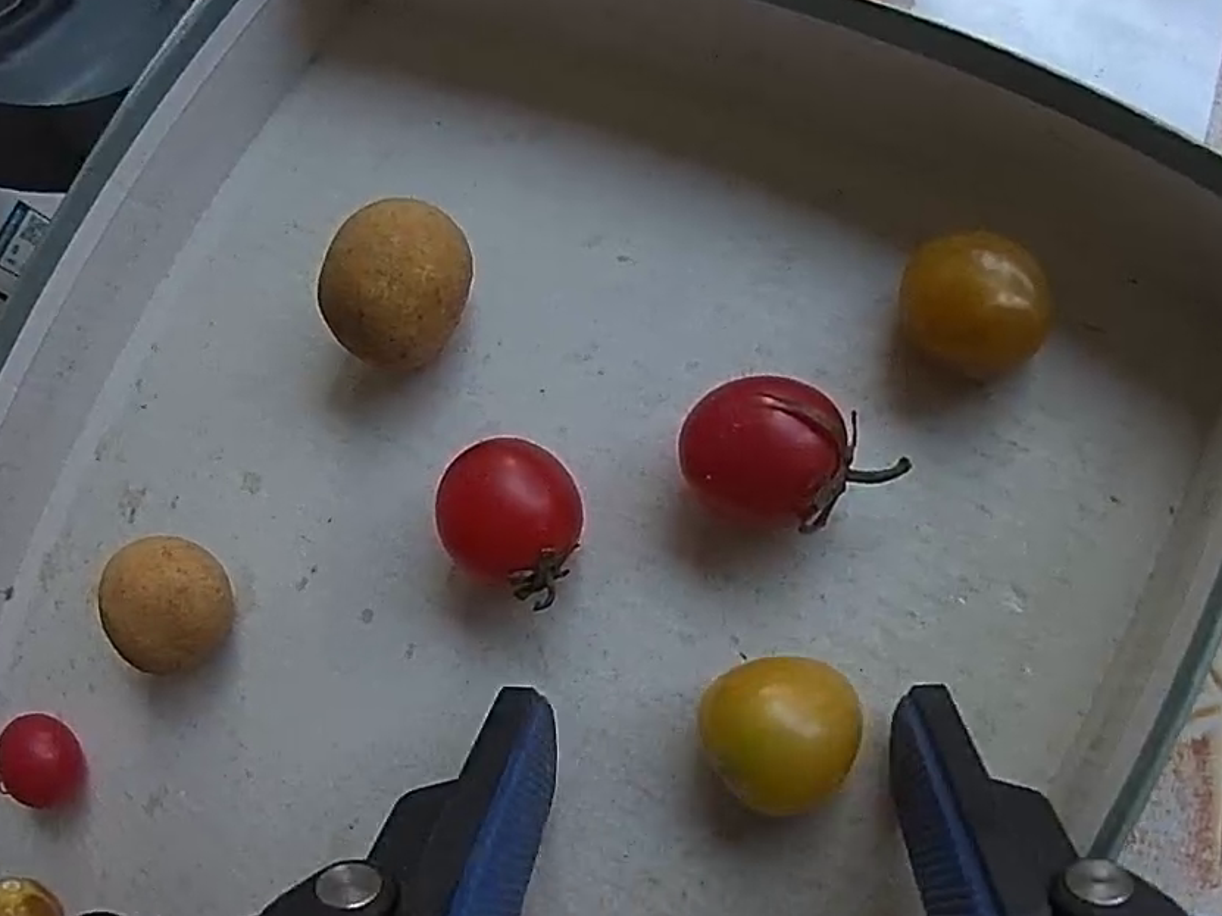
Compared with the yellow tomato at pixel (974, 300), is the yellow-green tomato at pixel (778, 718) further right or left in the photo?
1: left 2: right
Answer:
1: left
Vertically in the frame, which direction is the yellow tomato at pixel (974, 300) from the yellow-green tomato at pixel (778, 718): down or up?
1: down 2: up
Answer:
2: up
Is the yellow tomato at pixel (974, 300) over 0.011 m across?
1: Yes 2: No
Answer:
1: Yes
